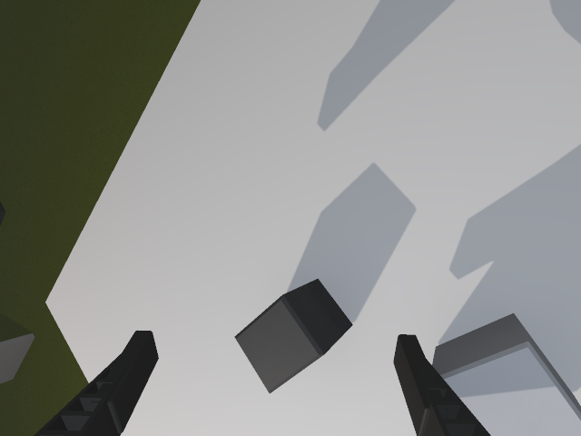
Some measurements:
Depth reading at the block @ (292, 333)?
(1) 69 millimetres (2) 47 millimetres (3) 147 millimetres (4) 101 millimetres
3

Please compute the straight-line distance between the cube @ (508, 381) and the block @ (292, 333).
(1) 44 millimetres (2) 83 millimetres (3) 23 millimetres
2

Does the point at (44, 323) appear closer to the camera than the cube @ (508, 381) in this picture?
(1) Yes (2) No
2

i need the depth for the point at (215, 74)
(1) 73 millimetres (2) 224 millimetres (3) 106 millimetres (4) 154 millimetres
2

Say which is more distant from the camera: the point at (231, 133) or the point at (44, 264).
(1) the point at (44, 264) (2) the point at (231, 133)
1

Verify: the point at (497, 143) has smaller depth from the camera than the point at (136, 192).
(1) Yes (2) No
1

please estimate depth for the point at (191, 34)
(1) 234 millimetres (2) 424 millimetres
1

